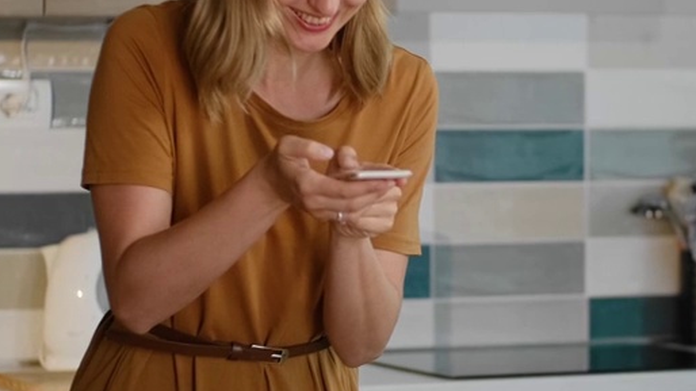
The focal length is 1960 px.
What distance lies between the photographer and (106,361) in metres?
2.26

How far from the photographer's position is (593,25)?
4.09 metres

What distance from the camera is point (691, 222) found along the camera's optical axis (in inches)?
156

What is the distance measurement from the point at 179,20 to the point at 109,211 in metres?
0.23

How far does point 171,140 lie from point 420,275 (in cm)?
187

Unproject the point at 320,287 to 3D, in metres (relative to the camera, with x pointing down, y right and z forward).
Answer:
(0.11, -0.03, 2.25)

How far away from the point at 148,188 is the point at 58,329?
1535 millimetres

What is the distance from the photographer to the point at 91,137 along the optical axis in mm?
2178

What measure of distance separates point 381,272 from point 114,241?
0.29 metres

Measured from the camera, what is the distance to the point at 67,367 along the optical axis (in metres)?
3.61

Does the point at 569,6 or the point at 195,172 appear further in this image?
the point at 569,6

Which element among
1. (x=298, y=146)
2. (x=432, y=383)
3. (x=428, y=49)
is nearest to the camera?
(x=298, y=146)

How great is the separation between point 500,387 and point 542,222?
75cm

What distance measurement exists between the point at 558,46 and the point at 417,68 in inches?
70.9

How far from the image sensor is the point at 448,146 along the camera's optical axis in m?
4.02

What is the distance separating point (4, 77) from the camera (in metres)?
3.79

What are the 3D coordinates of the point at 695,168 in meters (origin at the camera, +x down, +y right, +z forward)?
(-0.06, 0.74, 4.16)

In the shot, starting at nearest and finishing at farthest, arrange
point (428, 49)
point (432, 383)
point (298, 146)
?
point (298, 146) < point (432, 383) < point (428, 49)

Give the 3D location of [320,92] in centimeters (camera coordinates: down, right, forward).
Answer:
(-12, -3, 227)

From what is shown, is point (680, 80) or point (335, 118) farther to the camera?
point (680, 80)

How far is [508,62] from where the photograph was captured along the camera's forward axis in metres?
4.03

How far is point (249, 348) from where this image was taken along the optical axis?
7.29 feet
